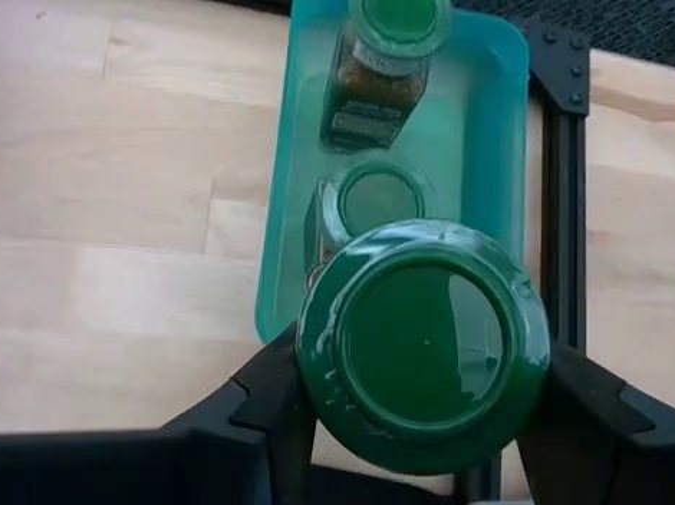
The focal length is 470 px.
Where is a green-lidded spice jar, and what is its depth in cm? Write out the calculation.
Position in the image: (424, 350)
Opposite edges: (366, 233), (480, 460)
Apparent size = sqrt((480 - 366)^2 + (460 - 233)^2) = 254 px
Physical size: about 4.4 cm
Depth = focal length * physical size / apparent size = 470 * 4.4 / 254 = 8.1 cm
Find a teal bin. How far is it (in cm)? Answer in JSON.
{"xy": [460, 144], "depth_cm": 30.5}
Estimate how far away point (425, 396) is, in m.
0.079
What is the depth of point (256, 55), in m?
0.286
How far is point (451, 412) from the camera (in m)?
0.079
